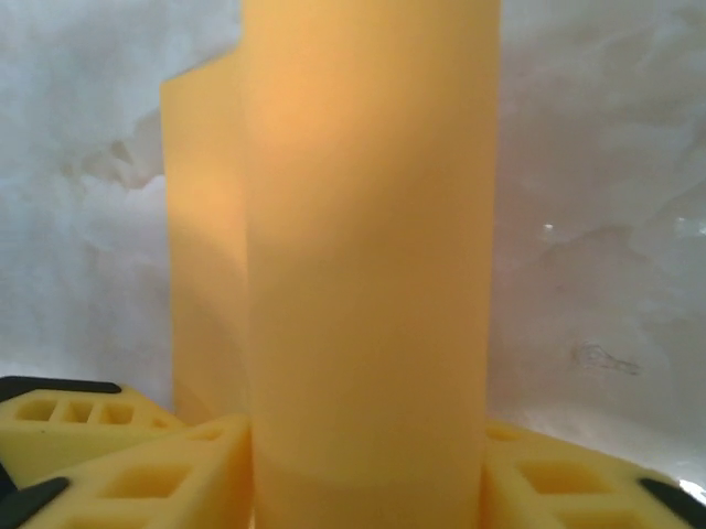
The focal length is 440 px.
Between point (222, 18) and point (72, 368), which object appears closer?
point (222, 18)

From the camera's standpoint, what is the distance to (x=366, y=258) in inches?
2.43

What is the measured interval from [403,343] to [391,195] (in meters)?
0.021

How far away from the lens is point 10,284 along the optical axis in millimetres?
217

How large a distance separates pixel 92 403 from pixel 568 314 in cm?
14.8

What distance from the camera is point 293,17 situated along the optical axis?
6.0cm

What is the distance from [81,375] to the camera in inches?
7.81

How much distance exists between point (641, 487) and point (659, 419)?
0.153 ft

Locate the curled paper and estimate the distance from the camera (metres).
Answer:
[370, 254], 0.062 metres

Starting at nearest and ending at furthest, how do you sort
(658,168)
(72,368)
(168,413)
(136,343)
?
(658,168) < (168,413) < (136,343) < (72,368)

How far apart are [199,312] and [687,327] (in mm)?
142

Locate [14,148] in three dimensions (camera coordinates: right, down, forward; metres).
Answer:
(-0.158, -0.056, 0.200)

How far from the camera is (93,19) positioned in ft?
0.540

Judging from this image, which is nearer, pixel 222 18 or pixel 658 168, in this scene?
pixel 658 168

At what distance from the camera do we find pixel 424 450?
2.58 inches

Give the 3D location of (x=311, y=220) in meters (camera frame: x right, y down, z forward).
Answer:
(-0.006, -0.007, 0.063)

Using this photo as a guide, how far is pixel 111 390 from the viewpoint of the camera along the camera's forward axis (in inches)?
5.98

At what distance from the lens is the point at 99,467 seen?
0.219ft
